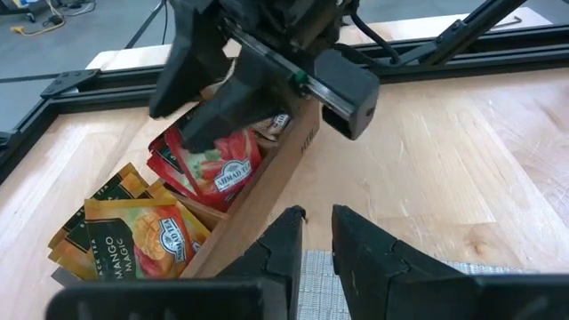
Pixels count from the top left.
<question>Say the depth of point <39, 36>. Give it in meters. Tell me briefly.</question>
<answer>It's roughly 2.976 metres from the lens.</answer>
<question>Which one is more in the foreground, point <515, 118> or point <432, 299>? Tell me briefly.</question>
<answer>That would be point <432, 299>.</answer>
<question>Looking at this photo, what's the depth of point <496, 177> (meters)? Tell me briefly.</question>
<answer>Around 0.254 metres.</answer>
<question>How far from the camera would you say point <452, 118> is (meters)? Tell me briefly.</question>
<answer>It's about 0.310 metres away.</answer>
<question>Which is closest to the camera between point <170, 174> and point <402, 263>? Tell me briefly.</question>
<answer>Point <402, 263> sits closer.</answer>
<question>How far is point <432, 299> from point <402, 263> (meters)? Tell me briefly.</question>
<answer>Best guess: 0.018 metres.</answer>
